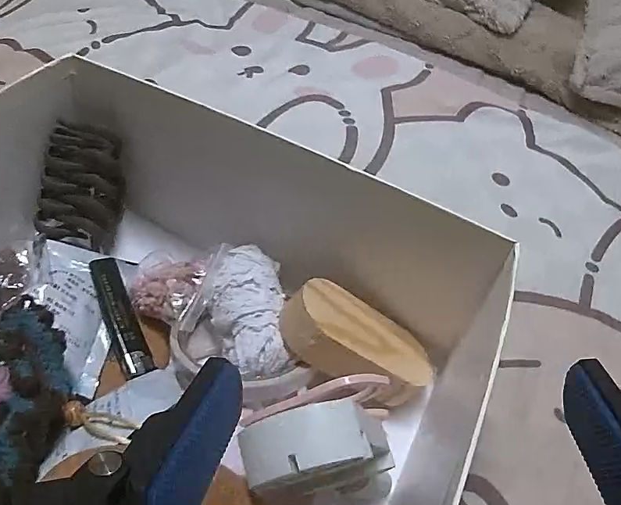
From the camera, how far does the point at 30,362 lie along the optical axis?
0.203 m

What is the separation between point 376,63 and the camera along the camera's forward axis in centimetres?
55.4

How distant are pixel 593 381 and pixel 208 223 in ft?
0.822

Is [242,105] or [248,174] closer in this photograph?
[248,174]

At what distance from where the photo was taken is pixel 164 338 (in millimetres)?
274

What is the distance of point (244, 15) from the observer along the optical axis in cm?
61.3

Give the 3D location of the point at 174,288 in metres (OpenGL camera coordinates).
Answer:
(-0.080, -0.021, -0.275)

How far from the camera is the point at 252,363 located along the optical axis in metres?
0.240

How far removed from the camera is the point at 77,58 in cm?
27.7

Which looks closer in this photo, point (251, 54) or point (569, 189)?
point (569, 189)

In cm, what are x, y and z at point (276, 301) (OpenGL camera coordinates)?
(-1.9, -2.6, -26.2)

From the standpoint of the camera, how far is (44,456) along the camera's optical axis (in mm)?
182

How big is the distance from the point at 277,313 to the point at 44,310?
0.420 ft

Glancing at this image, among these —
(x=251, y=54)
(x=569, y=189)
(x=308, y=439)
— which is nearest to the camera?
(x=308, y=439)

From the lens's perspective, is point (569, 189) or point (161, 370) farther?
point (569, 189)

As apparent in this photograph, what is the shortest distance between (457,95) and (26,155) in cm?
45.6

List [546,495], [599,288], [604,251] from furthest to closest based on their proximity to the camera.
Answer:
1. [604,251]
2. [599,288]
3. [546,495]

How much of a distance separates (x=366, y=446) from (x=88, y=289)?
0.645 ft

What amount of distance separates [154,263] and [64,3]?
0.532 m

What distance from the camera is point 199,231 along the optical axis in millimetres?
312

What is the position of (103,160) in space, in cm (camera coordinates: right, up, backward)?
(-13.6, 5.7, -28.9)

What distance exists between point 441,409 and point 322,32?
52.8cm

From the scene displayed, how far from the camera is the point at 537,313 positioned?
0.338 meters
